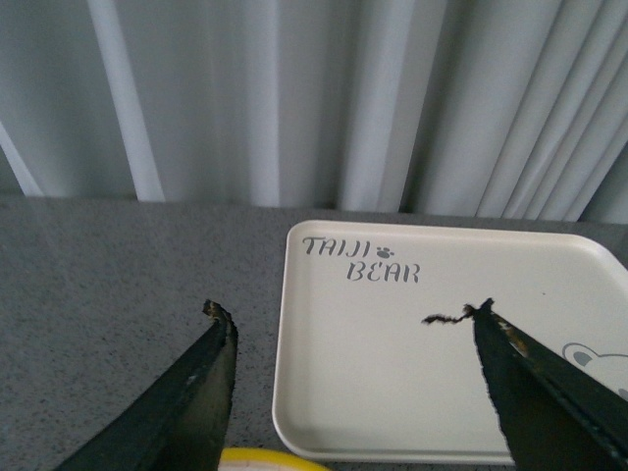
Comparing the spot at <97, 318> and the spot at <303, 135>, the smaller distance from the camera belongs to the spot at <97, 318>.
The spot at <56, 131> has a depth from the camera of 46.3 cm.
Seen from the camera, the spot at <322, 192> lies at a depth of 51.4 cm.
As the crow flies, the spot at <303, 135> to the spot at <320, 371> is 26.1 cm.
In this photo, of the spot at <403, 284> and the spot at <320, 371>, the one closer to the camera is the spot at <320, 371>.
